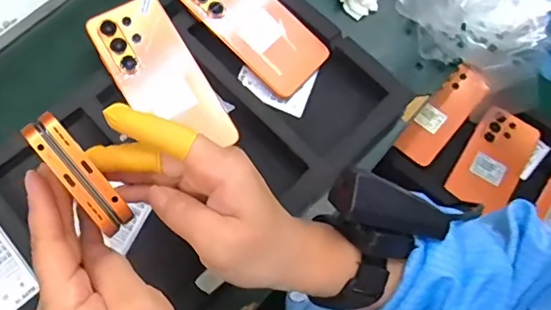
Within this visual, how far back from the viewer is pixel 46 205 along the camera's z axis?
0.257 m

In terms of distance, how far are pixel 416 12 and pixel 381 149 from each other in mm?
185

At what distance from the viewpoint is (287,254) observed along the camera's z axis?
29.8cm

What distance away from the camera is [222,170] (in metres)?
0.280

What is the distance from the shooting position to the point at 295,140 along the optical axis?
1.489 ft

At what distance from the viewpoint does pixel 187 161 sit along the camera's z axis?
11.10 inches

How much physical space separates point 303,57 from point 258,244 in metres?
0.261

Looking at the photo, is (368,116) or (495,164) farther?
(495,164)

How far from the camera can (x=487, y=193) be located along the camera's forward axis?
741 millimetres

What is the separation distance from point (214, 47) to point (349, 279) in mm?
256

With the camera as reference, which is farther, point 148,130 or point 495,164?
point 495,164

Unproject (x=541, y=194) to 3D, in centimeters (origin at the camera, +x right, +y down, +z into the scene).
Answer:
(35.8, 5.2, 75.6)

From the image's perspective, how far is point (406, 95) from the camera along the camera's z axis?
19.99 inches

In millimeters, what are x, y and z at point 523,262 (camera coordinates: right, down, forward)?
(150, 66, 343)

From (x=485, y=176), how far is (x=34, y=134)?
64.9 centimetres

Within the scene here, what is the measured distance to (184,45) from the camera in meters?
0.457

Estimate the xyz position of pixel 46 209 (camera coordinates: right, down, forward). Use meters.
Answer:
(-0.128, 0.031, 0.256)

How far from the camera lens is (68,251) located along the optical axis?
0.258 metres

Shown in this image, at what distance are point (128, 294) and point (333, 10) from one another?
40.7cm

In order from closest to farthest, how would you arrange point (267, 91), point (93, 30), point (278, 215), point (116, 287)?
point (116, 287) → point (278, 215) → point (93, 30) → point (267, 91)

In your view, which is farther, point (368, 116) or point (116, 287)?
point (368, 116)

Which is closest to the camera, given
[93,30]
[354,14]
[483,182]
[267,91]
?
[93,30]
